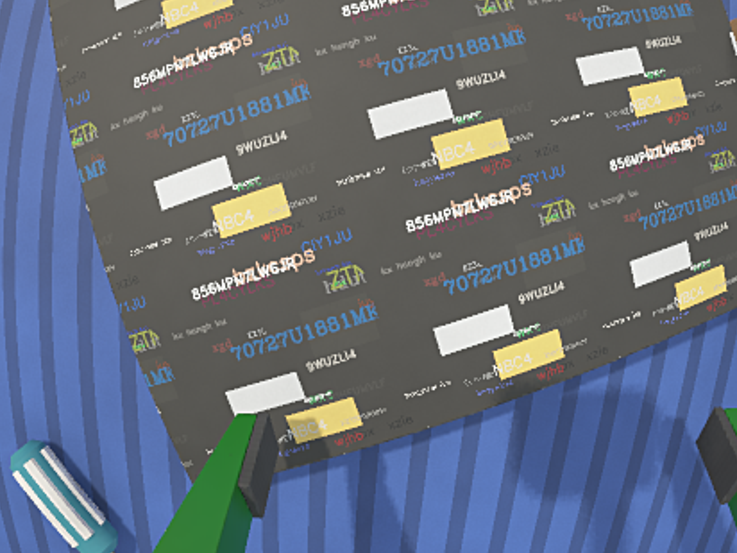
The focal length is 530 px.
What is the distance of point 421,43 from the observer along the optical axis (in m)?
0.115

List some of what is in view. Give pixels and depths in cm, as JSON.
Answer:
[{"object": "screwdriver", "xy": [76, 512], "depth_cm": 15.1}, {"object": "box", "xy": [399, 104], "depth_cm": 11.7}]

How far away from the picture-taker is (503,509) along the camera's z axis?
6.62 inches

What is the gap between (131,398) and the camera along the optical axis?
0.160 metres

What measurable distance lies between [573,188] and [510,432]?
0.085 meters

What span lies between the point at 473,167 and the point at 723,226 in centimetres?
7.4

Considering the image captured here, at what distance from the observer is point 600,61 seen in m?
0.116

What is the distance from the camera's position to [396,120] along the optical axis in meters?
0.118

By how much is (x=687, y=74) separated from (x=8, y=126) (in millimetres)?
210

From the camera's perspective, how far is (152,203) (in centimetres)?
11.9

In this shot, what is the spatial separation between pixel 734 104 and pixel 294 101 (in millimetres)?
119

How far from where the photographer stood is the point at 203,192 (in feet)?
0.391

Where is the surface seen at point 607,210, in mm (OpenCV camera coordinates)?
(59, -16, 121)

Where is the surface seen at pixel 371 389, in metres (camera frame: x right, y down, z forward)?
(0.000, 0.027, 0.126)

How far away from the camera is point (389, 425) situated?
0.128 m
